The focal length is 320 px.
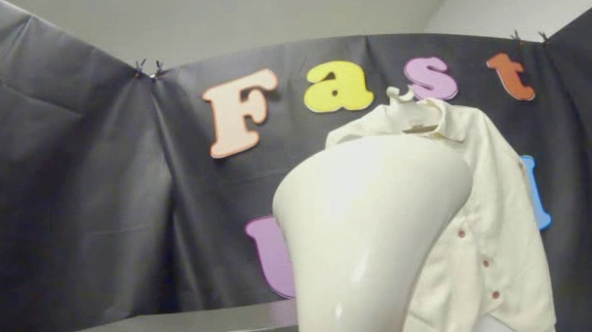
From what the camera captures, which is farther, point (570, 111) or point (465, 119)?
point (570, 111)

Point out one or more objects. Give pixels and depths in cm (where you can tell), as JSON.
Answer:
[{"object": "garment steamer", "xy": [360, 275], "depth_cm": 10.2}, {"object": "counter", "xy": [190, 328]}, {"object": "shirt", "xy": [493, 245], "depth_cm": 49.3}]

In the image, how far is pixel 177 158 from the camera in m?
0.942

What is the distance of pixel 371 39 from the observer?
1.098 metres

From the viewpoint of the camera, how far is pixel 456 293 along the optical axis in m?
0.454

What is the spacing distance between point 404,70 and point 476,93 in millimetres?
285

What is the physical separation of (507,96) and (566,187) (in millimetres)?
455

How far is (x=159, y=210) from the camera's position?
84.0 centimetres

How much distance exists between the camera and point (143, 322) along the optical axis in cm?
52.4

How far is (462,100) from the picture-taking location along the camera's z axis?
3.315 ft

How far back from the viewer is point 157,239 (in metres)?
0.797

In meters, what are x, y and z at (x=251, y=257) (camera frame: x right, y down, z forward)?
(-0.134, 0.292, 0.871)

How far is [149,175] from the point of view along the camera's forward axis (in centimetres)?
88.1

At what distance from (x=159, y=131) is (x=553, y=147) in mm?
1390

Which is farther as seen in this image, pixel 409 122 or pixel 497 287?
pixel 409 122

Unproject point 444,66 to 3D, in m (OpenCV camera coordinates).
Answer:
(0.522, -0.449, 1.050)

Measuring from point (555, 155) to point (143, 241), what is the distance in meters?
1.399

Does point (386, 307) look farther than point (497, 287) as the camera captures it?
No
